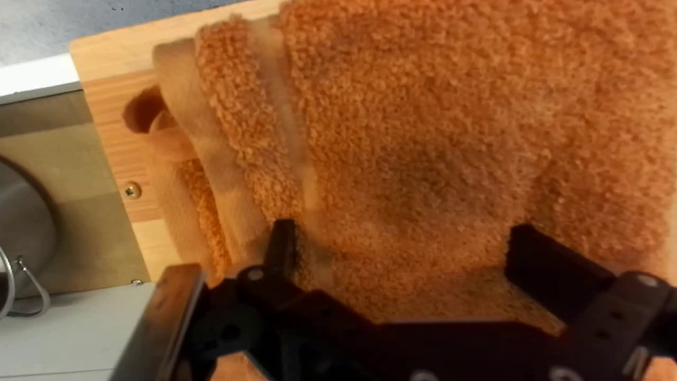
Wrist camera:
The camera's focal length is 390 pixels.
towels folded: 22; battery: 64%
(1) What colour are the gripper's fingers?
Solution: The gripper's fingers are black.
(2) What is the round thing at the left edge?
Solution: A metal pot or bowl
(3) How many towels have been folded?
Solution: 22 towels have been folded.
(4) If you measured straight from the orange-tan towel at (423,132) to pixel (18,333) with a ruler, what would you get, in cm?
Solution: ~29.1 cm
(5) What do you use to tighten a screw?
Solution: A screwdriver
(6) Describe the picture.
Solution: A black gripper is over a folded orange-brown towel lying on a light wooden surface, with a round metal container off to the left.
